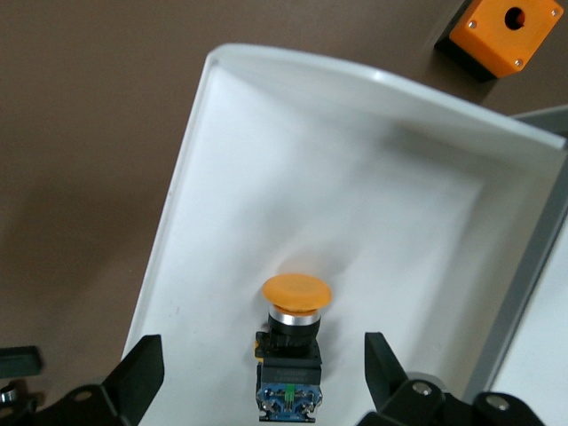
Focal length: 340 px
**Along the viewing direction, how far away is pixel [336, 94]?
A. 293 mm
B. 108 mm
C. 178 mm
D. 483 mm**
C

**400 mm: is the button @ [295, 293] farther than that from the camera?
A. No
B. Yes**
A

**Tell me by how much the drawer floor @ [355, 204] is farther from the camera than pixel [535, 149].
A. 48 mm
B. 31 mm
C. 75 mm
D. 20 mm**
A

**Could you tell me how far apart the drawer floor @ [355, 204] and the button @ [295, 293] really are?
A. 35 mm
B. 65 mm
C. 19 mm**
B

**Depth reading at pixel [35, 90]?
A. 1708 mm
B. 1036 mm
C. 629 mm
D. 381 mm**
D

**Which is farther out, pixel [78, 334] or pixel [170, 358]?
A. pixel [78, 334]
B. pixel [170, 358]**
A

